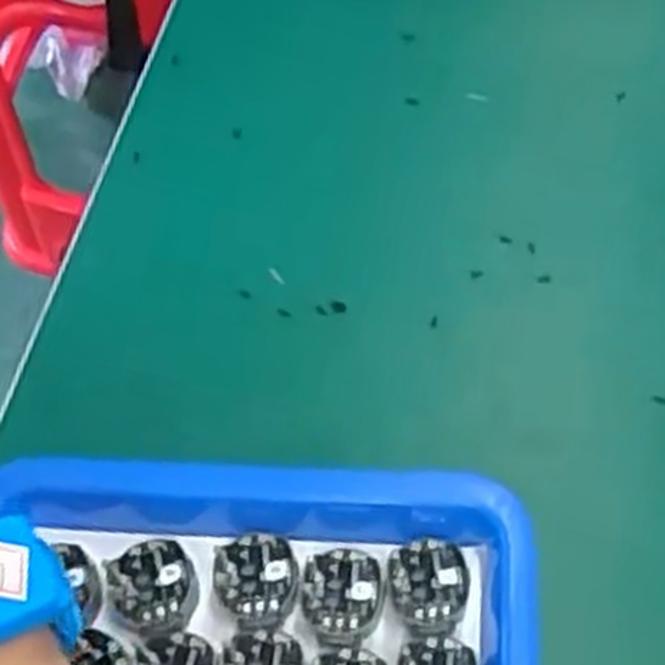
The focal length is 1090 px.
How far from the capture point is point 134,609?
33.9 centimetres

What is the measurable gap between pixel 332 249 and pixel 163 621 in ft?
0.480

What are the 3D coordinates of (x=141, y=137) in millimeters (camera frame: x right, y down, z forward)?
(-73, -76, 425)

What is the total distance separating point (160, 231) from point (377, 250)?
0.081 meters

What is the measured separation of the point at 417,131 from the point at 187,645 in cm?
21.0

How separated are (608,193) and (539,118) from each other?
40 millimetres

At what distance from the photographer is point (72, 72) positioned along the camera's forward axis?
1.300 meters

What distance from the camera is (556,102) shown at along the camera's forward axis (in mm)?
421

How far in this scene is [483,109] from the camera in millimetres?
425

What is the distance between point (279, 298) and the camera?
0.396 meters

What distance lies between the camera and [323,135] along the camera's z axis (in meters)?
0.430

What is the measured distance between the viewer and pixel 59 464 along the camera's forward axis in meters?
0.347

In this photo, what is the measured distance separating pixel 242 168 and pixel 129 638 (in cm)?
18.1

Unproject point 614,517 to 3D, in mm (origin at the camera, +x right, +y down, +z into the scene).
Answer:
(90, 59, 344)

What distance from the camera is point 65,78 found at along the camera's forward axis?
1.298 m

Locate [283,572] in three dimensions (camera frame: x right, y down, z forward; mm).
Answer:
(-15, 74, 341)

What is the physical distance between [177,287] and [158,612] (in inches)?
4.65

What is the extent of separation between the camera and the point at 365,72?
1.444ft
